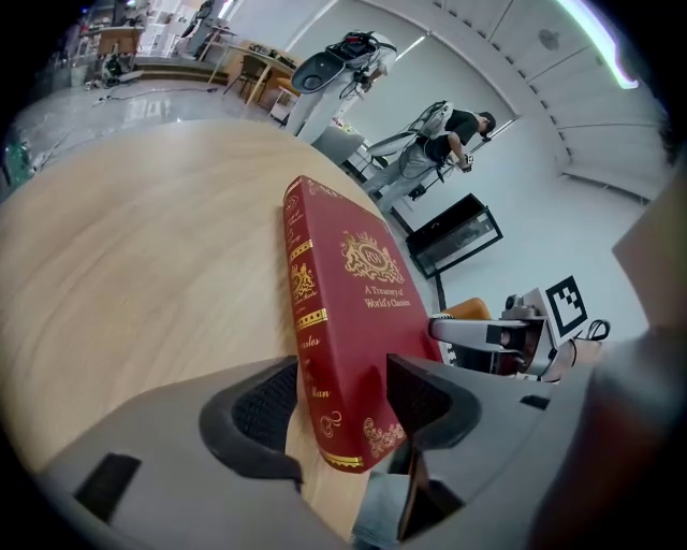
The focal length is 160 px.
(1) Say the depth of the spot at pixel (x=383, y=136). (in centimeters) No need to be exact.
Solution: About 181 centimeters from the camera.
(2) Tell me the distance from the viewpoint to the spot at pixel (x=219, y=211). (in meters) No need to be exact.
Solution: Roughly 0.13 meters from the viewpoint.
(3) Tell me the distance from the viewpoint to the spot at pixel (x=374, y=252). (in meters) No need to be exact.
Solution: 0.18 meters from the camera.
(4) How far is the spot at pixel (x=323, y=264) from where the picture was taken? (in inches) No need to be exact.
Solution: It's 5 inches away.
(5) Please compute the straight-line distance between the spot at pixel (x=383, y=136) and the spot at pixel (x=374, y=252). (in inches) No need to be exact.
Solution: It's about 102 inches.
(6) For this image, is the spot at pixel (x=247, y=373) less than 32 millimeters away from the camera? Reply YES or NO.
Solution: NO.
